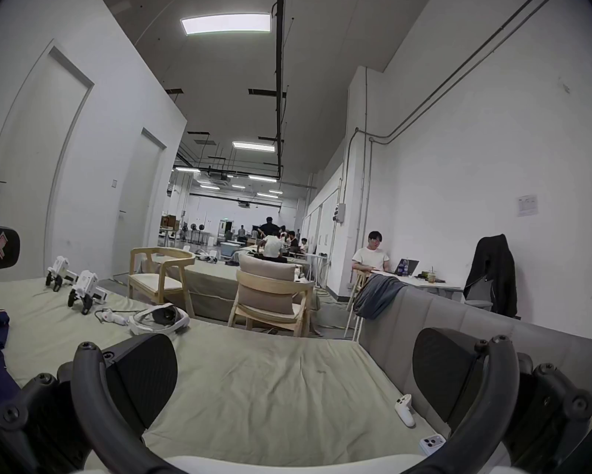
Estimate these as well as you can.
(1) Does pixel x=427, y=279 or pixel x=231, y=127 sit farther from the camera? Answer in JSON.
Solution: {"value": "pixel x=231, y=127"}
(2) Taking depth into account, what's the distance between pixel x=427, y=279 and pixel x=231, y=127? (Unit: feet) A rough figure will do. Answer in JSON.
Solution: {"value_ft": 28}
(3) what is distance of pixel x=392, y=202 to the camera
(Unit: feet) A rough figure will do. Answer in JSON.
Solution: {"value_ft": 11}
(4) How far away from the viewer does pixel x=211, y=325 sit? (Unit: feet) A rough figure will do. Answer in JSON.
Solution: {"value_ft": 3}
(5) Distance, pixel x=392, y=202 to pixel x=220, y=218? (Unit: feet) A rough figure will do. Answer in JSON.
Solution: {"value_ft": 20}
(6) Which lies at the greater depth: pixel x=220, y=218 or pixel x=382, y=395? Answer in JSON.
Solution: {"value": "pixel x=220, y=218"}
